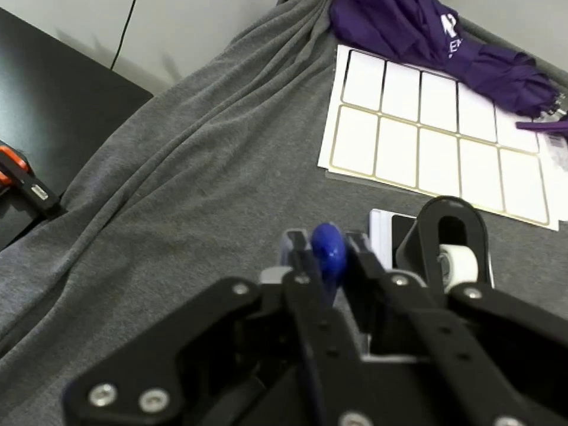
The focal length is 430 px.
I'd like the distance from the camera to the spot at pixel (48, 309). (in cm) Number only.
35.0

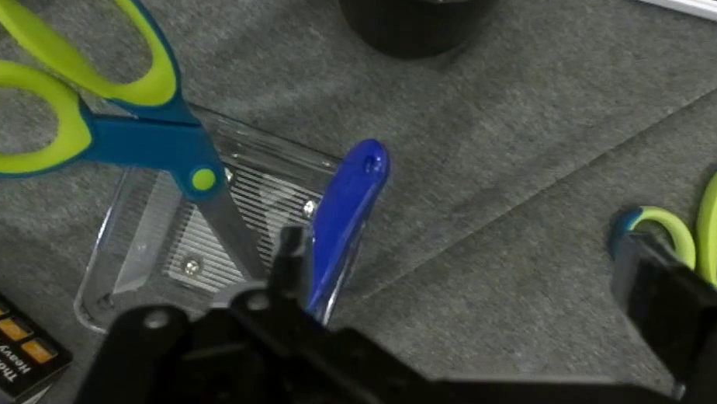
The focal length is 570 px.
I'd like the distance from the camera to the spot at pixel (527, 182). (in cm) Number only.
30.1

